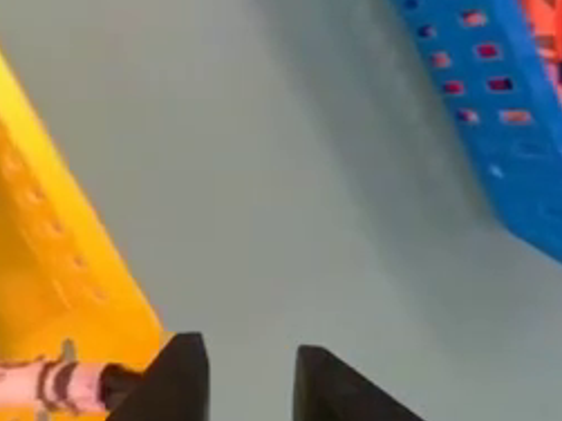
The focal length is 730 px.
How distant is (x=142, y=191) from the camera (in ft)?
0.552

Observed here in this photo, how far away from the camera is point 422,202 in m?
0.187

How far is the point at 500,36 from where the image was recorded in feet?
0.434

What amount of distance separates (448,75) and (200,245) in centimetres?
6.8

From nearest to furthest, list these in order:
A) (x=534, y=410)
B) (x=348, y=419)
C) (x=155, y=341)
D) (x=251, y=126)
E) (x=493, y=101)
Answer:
(x=348, y=419) < (x=155, y=341) < (x=493, y=101) < (x=251, y=126) < (x=534, y=410)

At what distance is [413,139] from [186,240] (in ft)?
0.199

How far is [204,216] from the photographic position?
17.2cm

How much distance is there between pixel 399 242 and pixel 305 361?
0.089 meters

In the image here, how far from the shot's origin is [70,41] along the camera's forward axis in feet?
0.532

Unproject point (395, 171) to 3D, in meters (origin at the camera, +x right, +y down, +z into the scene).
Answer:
(0.027, -0.009, 0.184)

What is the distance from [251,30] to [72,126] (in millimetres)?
47

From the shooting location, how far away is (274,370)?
0.179 meters

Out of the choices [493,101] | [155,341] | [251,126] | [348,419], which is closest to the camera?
[348,419]

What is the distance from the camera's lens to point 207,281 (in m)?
0.173

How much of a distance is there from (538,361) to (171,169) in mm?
109

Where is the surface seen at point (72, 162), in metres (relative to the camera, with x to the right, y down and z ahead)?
(-0.048, -0.011, 0.164)

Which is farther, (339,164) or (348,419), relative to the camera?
(339,164)

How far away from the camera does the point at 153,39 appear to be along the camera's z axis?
0.167 meters

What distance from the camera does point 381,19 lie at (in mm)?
181

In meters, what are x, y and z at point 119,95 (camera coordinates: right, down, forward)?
(-0.037, -0.026, 0.166)

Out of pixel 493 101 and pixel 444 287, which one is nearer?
pixel 493 101

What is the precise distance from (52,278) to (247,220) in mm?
48

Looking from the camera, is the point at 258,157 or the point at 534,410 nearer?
the point at 258,157
